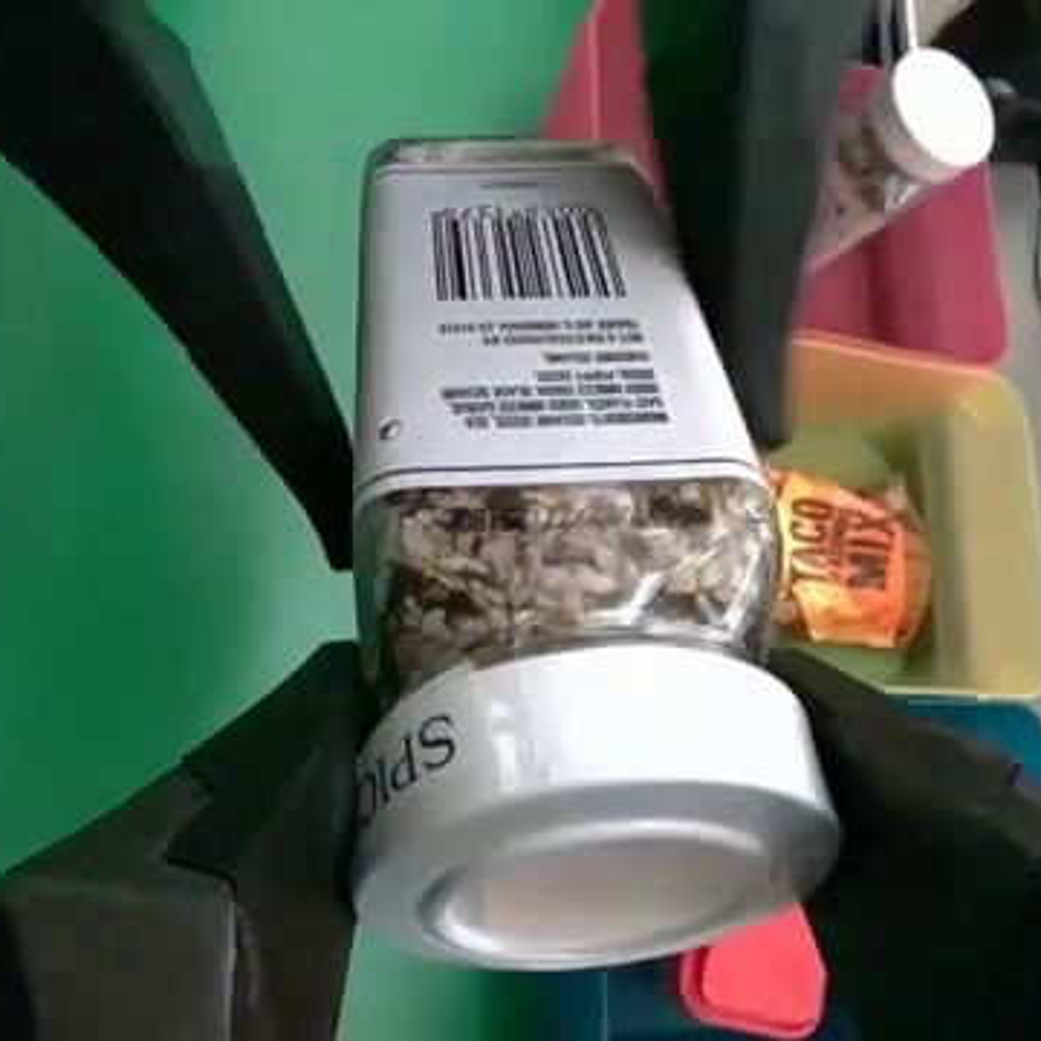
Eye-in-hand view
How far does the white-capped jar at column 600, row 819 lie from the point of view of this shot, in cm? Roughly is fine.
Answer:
8 centimetres or so.
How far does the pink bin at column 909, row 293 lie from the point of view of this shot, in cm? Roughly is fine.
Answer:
42 centimetres or so.
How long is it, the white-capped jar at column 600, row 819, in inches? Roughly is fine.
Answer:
It comes to about 4 inches.
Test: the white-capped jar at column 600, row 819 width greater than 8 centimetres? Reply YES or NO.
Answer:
NO
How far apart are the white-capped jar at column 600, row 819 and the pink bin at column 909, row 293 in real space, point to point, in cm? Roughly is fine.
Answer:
About 41 centimetres, straight-line.
